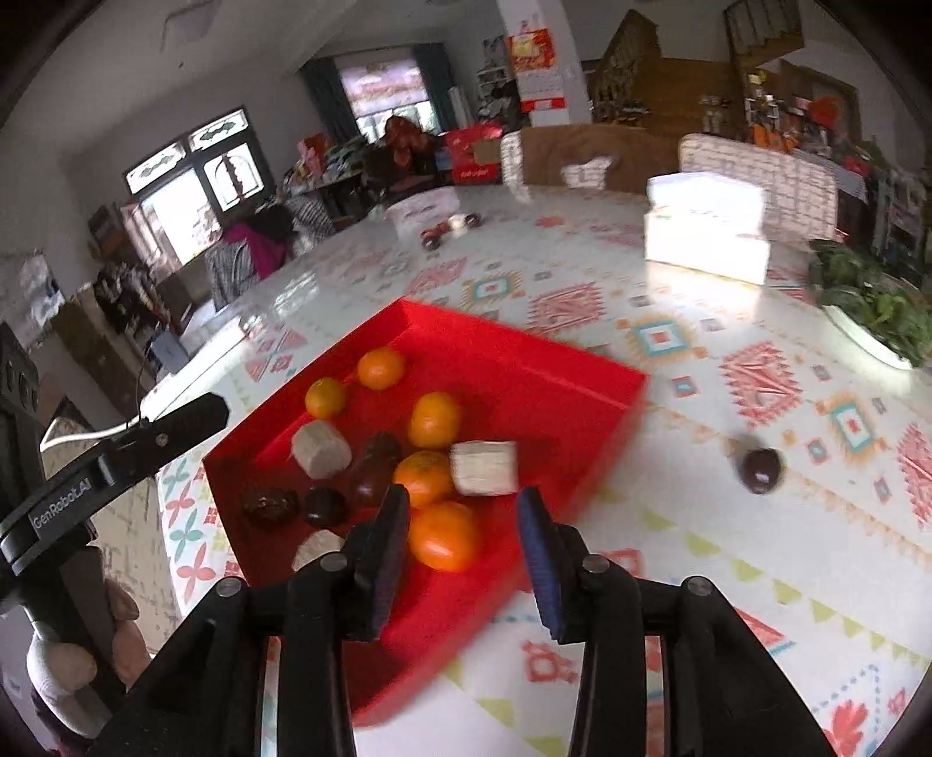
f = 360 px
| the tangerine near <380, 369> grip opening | 3.7 centimetres |
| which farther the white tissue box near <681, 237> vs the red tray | the white tissue box |
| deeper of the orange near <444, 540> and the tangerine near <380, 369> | the tangerine |
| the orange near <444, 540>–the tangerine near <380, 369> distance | 15.0 centimetres |
